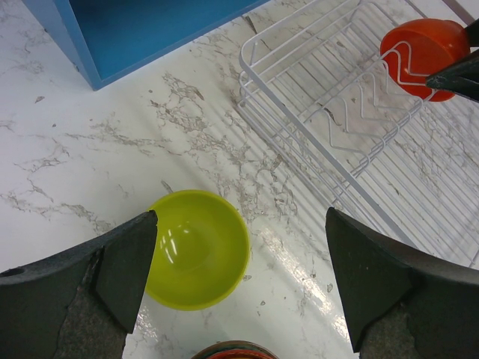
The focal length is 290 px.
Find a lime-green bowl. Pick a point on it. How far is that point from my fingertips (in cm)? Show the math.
Where the fingertips would meet: at (240, 217), depth ≈ 14.9 cm
Lime-green bowl: at (202, 250), depth ≈ 32.1 cm
Forward = object depth - fingertip depth = 32.1 - 14.9 = 17.2 cm
Right of the fingertips ≈ -4.4 cm
Down from the fingertips ≈ 5.8 cm
Straight-line distance = sqrt(forward^2 + right^2 + down^2) = sqrt(17.2^2 + (-4.4)^2 + 5.8^2) = 18.7 cm
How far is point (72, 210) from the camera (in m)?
0.315
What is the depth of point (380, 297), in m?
0.090
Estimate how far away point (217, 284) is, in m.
0.289
